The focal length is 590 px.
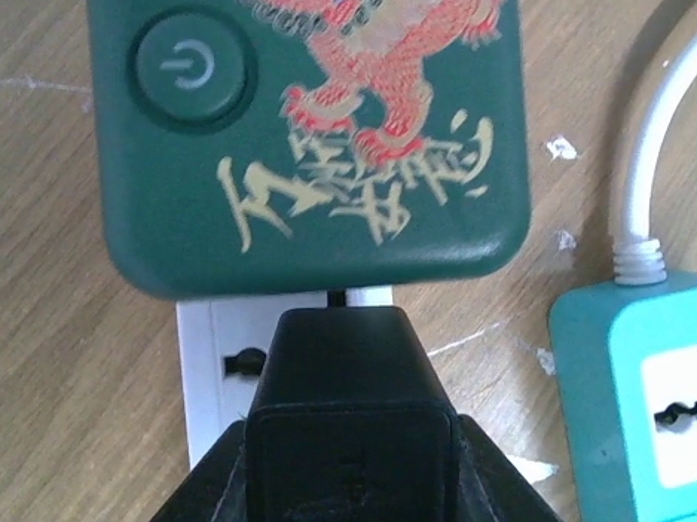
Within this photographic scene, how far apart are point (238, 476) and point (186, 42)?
5.4 cm

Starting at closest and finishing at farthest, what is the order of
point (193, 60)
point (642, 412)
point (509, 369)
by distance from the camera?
point (193, 60)
point (642, 412)
point (509, 369)

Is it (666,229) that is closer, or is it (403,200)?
(403,200)

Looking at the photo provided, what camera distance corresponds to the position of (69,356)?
155 millimetres

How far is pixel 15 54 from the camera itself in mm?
150

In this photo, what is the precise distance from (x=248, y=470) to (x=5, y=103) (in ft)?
0.420

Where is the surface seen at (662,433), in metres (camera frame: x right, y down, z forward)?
(0.078, 0.043, 0.145)

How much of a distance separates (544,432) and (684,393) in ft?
0.137

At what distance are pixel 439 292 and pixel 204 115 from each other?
110mm

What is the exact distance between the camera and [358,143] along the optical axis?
7.2 cm

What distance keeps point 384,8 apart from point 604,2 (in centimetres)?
13.2

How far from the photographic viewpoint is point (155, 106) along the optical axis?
0.069 metres

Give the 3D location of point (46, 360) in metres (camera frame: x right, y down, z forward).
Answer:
(-0.079, 0.026, 0.154)

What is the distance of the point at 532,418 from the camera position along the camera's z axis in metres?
0.172

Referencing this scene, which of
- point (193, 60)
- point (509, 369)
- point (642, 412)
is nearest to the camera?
point (193, 60)

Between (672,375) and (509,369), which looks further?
(509,369)

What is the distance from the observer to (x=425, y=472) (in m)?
0.074

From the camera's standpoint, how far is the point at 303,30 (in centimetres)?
7.1

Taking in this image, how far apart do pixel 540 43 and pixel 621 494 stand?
4.98 inches

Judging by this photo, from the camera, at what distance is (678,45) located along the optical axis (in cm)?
17.5

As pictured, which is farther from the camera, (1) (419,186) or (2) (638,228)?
(2) (638,228)

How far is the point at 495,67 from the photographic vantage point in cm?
7.4

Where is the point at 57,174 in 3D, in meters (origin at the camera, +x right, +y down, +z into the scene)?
(-0.077, -0.023, 0.153)
